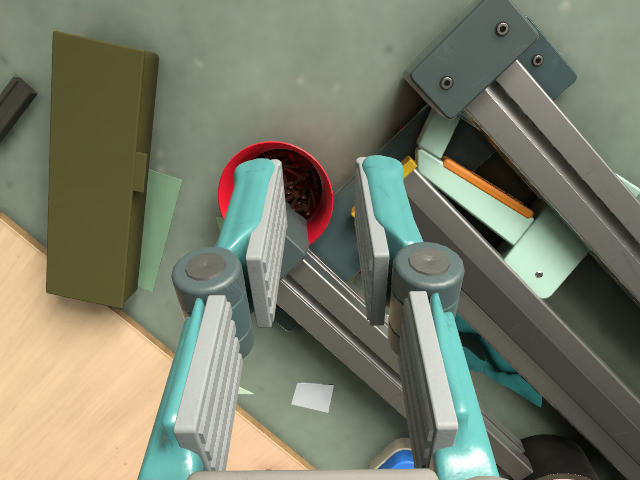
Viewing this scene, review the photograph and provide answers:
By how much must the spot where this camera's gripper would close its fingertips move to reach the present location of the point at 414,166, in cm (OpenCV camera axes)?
(6.8, -4.8, 21.2)

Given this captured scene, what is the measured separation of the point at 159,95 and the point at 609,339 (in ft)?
1.389

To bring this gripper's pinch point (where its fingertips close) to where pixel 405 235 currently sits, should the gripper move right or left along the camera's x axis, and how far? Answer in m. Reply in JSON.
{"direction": "right", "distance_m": 0.020}

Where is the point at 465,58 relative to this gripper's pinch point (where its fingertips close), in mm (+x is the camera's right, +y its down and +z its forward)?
(88, -104, 154)

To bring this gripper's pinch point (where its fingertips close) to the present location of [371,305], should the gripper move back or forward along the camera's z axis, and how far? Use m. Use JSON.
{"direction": "back", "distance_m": 0.020}

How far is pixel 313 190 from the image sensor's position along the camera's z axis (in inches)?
15.06

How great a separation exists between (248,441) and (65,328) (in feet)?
0.667

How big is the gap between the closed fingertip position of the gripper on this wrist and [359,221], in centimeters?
1.2

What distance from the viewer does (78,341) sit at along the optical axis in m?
0.449

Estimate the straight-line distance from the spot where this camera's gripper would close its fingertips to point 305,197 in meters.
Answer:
0.250

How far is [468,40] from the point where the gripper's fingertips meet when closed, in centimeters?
20.8

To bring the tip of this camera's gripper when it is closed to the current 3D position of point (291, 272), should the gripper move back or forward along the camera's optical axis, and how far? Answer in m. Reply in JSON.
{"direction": "forward", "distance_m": 0.236}

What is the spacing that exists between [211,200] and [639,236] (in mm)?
322

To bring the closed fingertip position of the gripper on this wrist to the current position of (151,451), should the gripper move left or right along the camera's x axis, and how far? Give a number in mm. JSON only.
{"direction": "left", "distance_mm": 28}

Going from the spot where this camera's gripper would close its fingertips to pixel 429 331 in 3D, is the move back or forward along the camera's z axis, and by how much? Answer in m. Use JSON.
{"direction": "back", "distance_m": 0.047}

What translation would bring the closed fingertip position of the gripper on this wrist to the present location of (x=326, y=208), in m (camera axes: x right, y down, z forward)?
(0.005, -0.018, 0.223)

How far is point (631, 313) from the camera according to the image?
0.404 metres

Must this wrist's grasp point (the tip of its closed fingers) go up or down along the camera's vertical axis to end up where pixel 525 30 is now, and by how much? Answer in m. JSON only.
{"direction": "up", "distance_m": 0.117}

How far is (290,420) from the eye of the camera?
472 mm

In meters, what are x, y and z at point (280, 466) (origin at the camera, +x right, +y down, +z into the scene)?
(-0.039, 0.226, 0.481)
